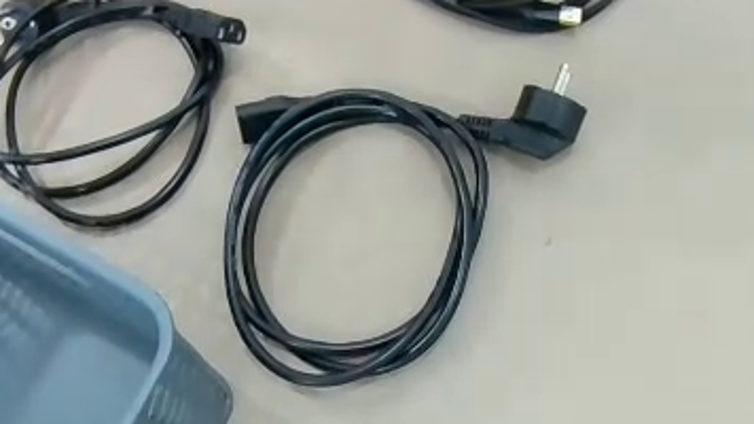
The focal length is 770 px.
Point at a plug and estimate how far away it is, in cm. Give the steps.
Position in the image: (543, 128)
Opposite edges: (518, 101), (548, 157)
Size in pixels = sqrt((548 - 518)**2 + (157 - 101)**2) = 64 px
Physical size ~ 3.4 cm
Depth = focal length * physical size / size in pixels = 770 * 3.4 / 64 = 40.9 cm
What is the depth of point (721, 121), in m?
0.40
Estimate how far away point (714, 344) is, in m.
0.37
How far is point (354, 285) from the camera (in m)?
0.41
